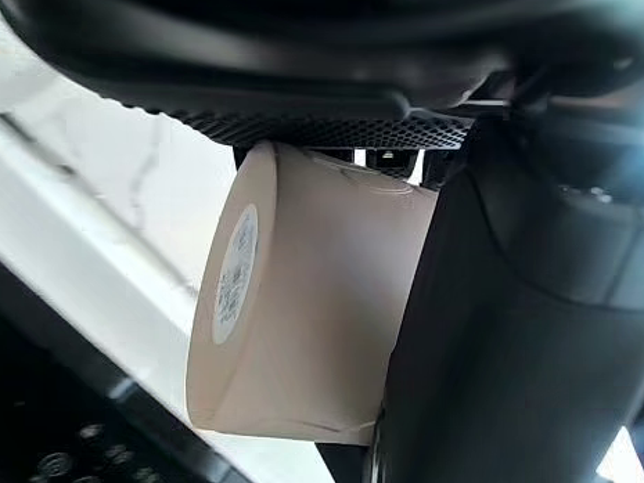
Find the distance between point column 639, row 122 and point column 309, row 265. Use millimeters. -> Around 62 millimeters, point to point.
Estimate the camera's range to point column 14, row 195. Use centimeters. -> 27.5 centimeters.
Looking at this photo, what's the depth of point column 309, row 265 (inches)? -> I'd say 3.5 inches.
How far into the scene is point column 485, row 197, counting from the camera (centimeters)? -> Point column 485, row 197 sits about 6.0 centimeters away.
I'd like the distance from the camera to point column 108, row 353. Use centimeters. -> Looks like 30.2 centimeters.
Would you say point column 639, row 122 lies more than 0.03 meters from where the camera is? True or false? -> true
